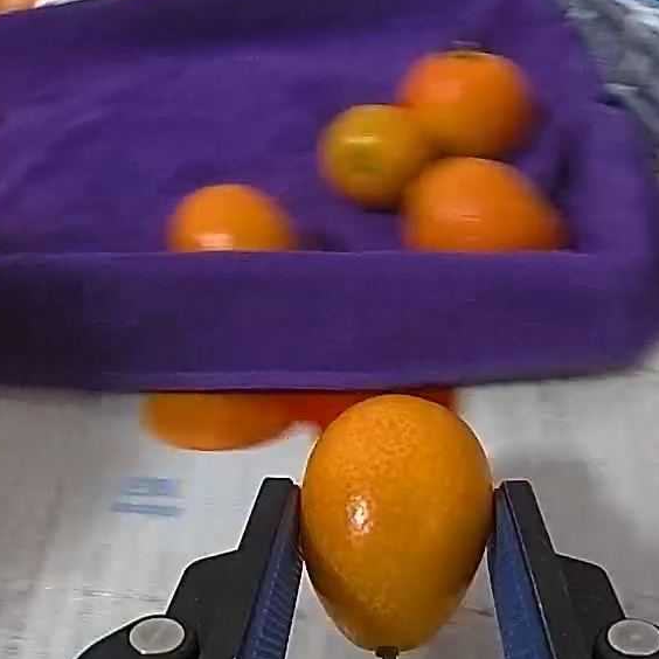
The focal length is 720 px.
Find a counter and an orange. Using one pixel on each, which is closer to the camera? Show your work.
Counter: at (617, 518), depth ~ 15.4 cm
Orange: at (395, 529), depth ~ 10.3 cm
Compare the depths: 10.3 < 15.4
Answer: orange
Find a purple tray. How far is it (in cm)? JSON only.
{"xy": [173, 331], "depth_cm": 17.1}
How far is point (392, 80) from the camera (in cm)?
28.3
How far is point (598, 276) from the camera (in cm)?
16.2
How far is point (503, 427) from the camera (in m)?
0.17
